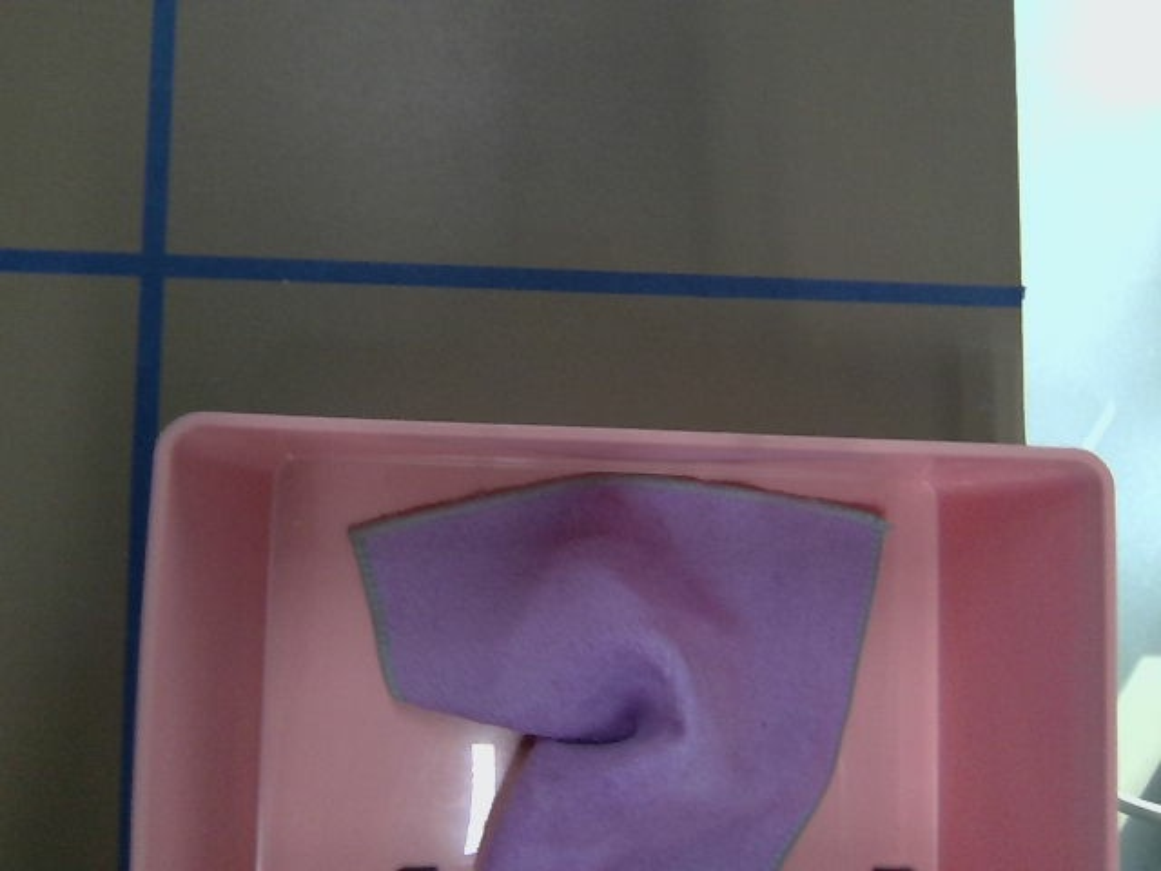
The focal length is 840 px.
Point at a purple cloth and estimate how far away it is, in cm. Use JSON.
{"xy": [635, 617], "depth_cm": 32.9}
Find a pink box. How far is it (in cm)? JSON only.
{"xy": [209, 636], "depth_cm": 30.0}
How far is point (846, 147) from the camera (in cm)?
39.9
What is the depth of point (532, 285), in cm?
38.3
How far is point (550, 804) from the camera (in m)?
0.326
